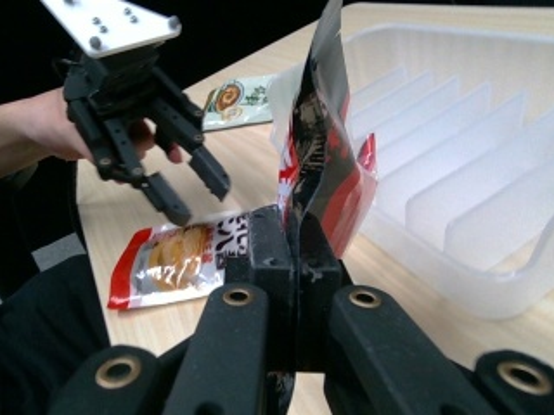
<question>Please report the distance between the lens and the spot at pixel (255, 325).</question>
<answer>The camera is 2.4 inches from the spot at pixel (255, 325).</answer>
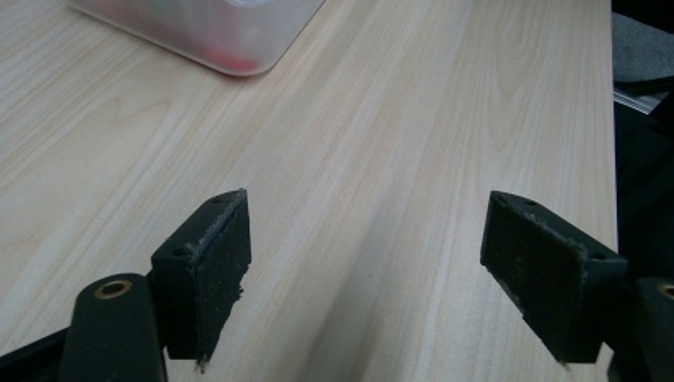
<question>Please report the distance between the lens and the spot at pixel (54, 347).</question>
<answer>The camera is 2.4 inches from the spot at pixel (54, 347).</answer>
